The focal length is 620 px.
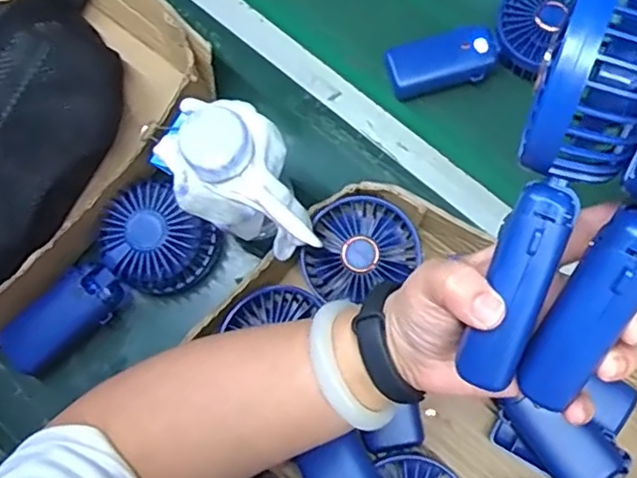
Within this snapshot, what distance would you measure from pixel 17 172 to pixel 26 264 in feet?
0.264

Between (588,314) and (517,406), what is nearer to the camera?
(588,314)

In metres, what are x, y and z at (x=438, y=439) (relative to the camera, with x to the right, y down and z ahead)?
(0.091, 0.151, 0.462)

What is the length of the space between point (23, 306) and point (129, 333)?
0.079m

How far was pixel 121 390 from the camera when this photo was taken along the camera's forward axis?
0.374 m

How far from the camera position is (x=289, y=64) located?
0.538m

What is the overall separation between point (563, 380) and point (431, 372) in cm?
7.4

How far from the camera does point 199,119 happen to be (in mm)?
385

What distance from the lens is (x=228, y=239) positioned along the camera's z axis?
20.26 inches

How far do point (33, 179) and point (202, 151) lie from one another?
18.5 centimetres

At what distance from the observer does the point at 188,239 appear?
477 millimetres

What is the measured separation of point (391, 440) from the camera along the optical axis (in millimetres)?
439

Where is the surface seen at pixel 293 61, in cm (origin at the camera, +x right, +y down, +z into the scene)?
(-2.2, -15.5, 54.0)

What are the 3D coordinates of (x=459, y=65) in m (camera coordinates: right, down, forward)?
(0.121, -0.148, 0.521)

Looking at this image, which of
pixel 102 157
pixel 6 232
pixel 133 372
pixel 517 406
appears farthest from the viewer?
pixel 102 157

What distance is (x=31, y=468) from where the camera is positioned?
32.7 centimetres

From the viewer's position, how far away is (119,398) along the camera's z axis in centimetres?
37.2

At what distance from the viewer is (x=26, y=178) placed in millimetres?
490

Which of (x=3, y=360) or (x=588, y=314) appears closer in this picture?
(x=588, y=314)

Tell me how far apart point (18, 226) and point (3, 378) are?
12.1cm

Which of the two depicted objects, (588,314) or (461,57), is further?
(461,57)

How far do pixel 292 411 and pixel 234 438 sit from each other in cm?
3.6

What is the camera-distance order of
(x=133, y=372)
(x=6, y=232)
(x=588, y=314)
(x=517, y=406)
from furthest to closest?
1. (x=6, y=232)
2. (x=517, y=406)
3. (x=133, y=372)
4. (x=588, y=314)
